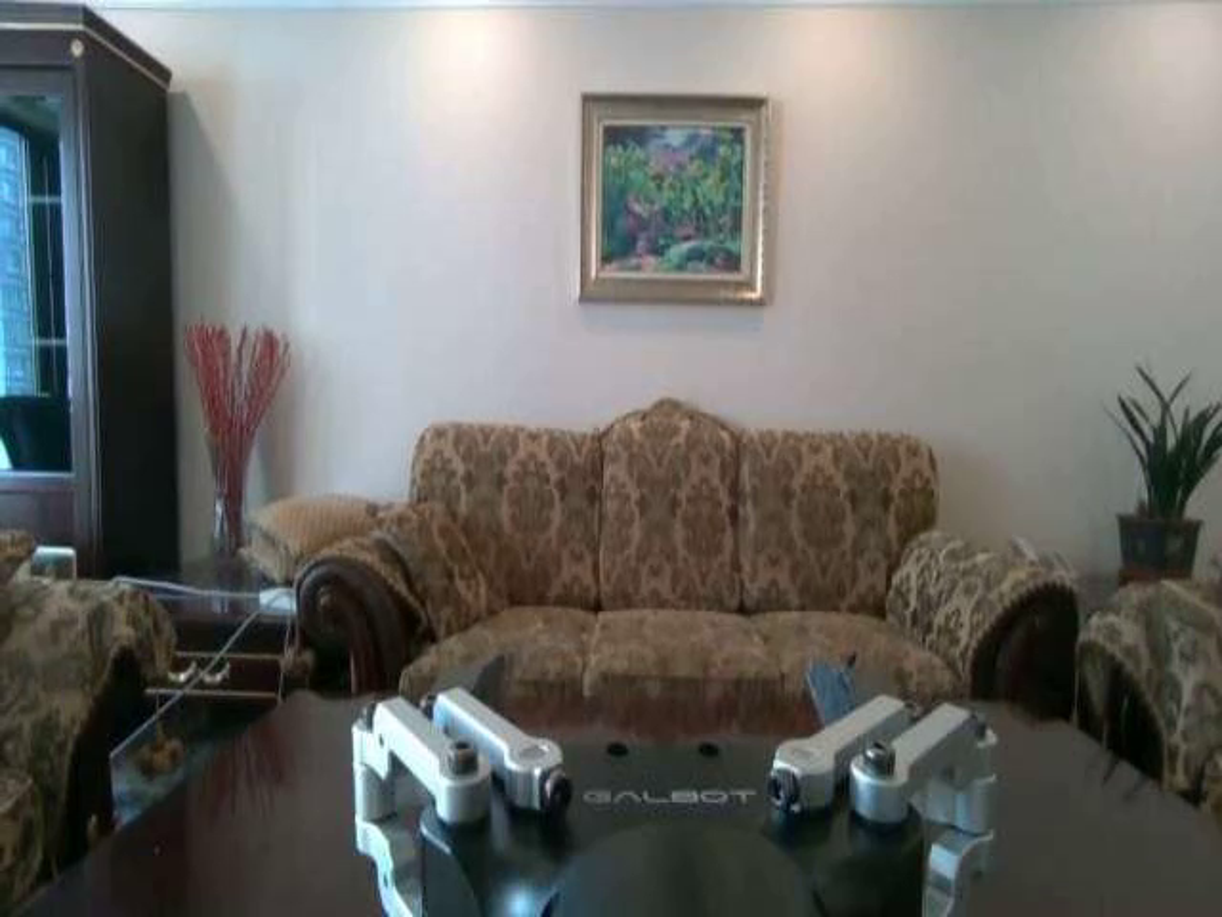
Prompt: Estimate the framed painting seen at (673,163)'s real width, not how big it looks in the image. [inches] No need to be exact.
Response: about 31 in

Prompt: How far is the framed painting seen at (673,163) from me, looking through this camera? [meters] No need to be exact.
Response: about 2.67 m

